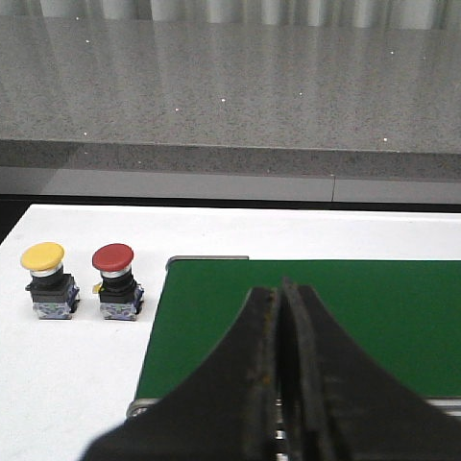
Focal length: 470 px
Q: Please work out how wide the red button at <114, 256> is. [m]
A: 0.04
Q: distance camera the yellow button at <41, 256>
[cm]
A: 45
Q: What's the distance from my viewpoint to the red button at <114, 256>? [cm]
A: 45
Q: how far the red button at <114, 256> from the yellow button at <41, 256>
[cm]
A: 7
